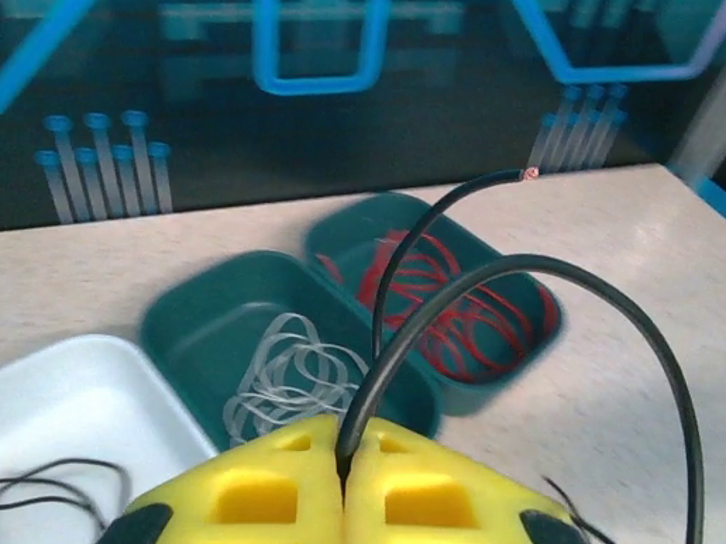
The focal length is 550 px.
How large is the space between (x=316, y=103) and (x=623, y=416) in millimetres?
441

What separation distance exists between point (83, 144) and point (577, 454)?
0.558 m

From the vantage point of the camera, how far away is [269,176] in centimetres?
65.1

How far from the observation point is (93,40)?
482 mm

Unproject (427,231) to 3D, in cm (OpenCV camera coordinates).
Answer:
(7.1, -4.5, 61.1)

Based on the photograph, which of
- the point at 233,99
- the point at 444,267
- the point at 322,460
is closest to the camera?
the point at 322,460

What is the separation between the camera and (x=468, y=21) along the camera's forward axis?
593 mm

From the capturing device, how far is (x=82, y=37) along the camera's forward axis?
0.477 m

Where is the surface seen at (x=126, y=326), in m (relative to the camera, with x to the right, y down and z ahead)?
(-0.227, 0.052, 0.516)

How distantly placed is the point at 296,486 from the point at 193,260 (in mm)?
549

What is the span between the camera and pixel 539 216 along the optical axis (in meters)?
0.722

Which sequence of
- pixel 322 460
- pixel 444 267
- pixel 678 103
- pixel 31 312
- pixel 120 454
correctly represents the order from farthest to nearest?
1. pixel 678 103
2. pixel 444 267
3. pixel 31 312
4. pixel 120 454
5. pixel 322 460

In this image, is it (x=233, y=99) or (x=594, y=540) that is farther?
(x=233, y=99)

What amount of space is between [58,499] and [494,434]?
0.350 metres

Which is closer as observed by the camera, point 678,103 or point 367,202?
point 367,202

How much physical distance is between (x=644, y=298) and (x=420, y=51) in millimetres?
376

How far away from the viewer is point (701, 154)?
0.839 m

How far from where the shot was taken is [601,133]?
78.0cm

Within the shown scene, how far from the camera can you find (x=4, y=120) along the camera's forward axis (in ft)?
1.660

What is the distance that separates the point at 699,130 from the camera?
2.710 feet

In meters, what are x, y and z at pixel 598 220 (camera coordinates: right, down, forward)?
(0.308, -0.068, 0.730)

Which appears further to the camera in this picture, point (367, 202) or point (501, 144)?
point (501, 144)

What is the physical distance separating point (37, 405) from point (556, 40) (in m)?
0.657
